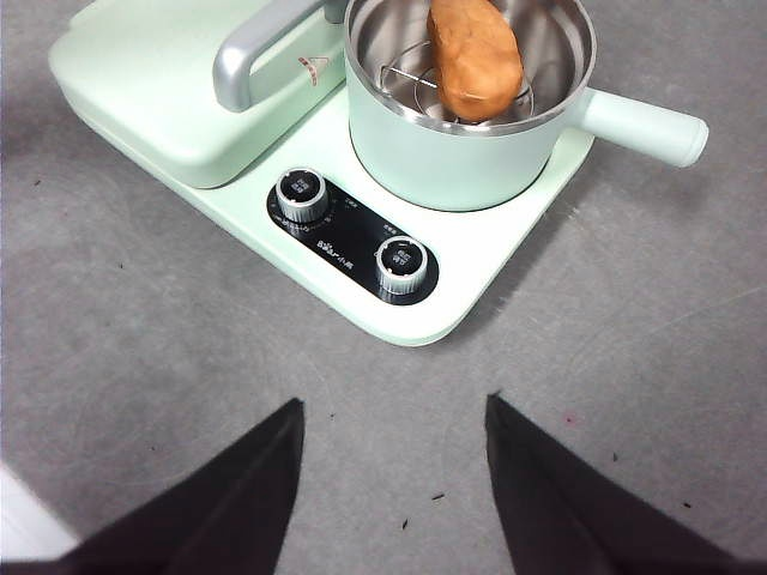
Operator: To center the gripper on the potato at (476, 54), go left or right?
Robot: I'd say right.
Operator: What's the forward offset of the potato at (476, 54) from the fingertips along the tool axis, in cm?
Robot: Roughly 26.0 centimetres ahead of the tips.
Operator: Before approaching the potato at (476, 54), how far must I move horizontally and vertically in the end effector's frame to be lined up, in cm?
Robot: The gripper should go 5.1 centimetres to the right and 8.4 centimetres up.
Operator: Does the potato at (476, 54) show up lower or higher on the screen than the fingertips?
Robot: The potato at (476, 54) is higher in the frame.
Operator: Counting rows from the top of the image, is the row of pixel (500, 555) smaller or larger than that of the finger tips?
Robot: The row number is larger for pixel (500, 555).
